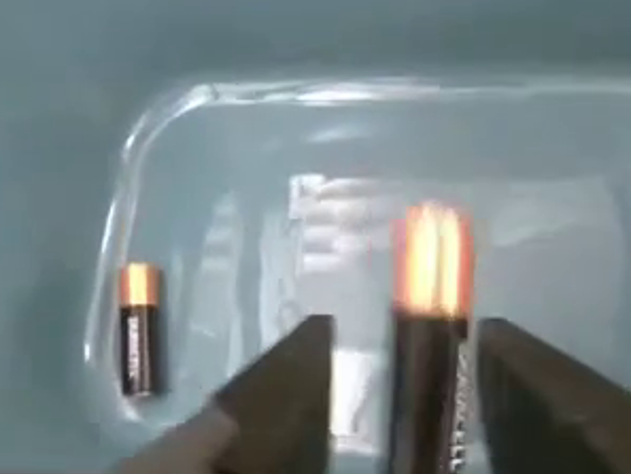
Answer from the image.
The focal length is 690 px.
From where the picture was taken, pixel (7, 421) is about 9 inches away.
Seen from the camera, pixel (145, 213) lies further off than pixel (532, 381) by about 8 inches.
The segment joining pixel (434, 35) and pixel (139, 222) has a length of 5 inches.
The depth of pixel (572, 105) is 11 inches.
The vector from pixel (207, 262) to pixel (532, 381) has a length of 8 inches.
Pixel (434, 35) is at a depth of 10 inches.
